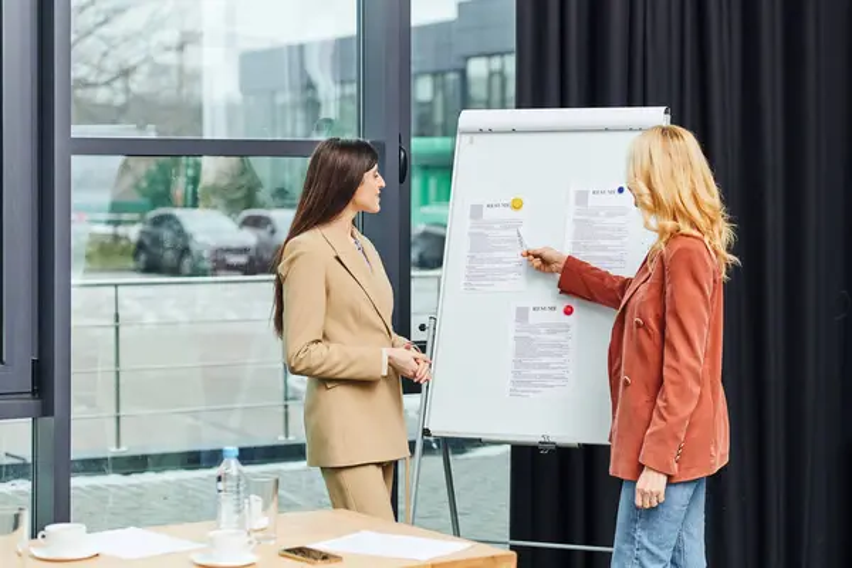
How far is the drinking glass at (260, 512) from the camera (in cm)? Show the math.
Endpoints: (262, 475), (261, 541)
Physical size ≈ 12.8 cm
Size in pixels = √((262 - 261)² + (541 - 475)²) = 66 px
Focal length ≈ 2010 px
Distance from the camera = focal length × physical size / size in pixels = 2010 × 12.8 / 66 = 389.8 cm
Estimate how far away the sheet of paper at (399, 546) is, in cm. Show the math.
Endpoints: (308, 546), (471, 544)
Physical size ≈ 31.0 cm
Size in pixels = √((471 - 308)² + (546 - 544)²) = 163 px
Distance from the camera = focal length × physical size / size in pixels = 2010 × 31.0 / 163 = 382.3 cm
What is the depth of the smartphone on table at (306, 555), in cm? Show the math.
Endpoints: (283, 548), (339, 562)
Physical size ≈ 10.4 cm
Size in pixels = √((339 - 283)² + (562 - 548)²) = 58 px
Distance from the camera = focal length × physical size / size in pixels = 2010 × 10.4 / 58 = 360.4 cm
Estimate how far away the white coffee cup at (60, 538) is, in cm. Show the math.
Endpoints: (39, 540), (87, 534)
Physical size ≈ 8.8 cm
Size in pixels = √((87 - 39)² + (540 - 534)²) = 48 px
Distance from the camera = focal length × physical size / size in pixels = 2010 × 8.8 / 48 = 368.5 cm
